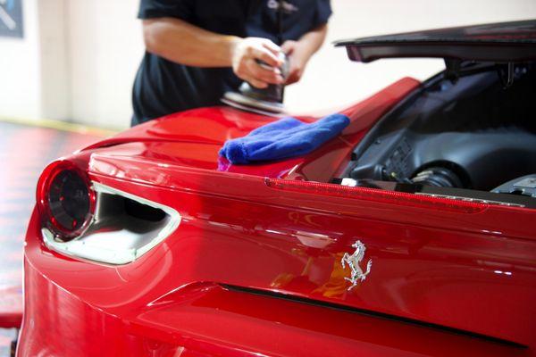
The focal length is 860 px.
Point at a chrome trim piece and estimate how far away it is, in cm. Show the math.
Location: (109, 246)
Opposite edges: (50, 248), (180, 218)
Span in the image = √((180 - 50)² + (248 - 218)²) = 133 px
Real span ≈ 28.7 cm
Distance from the camera = focal length × real span / span in the image = 860 × 28.7 / 133 = 185.6 cm
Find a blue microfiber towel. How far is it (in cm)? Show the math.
Location: (283, 139)
Opposite edges: (220, 154), (349, 122)
Span in the image = √((349 - 220)² + (154 - 122)²) = 133 px
Real span ≈ 31.2 cm
Distance from the camera = focal length × real span / span in the image = 860 × 31.2 / 133 = 201.7 cm
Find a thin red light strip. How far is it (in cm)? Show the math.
Location: (378, 195)
Opposite edges: (265, 180), (485, 209)
Span in the image = √((485 - 265)² + (209 - 180)²) = 222 px
Real span ≈ 41.7 cm
Distance from the camera = focal length × real span / span in the image = 860 × 41.7 / 222 = 161.5 cm
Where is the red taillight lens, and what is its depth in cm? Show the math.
Location: (65, 200)
Opposite edges: (60, 161), (71, 238)
Span in the image = √((71 - 60)² + (238 - 161)²) = 78 px
Real span ≈ 17.5 cm
Distance from the camera = focal length × real span / span in the image = 860 × 17.5 / 78 = 192.9 cm
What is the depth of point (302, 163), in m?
1.957
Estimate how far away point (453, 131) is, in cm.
261.4
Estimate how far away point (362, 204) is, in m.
1.612
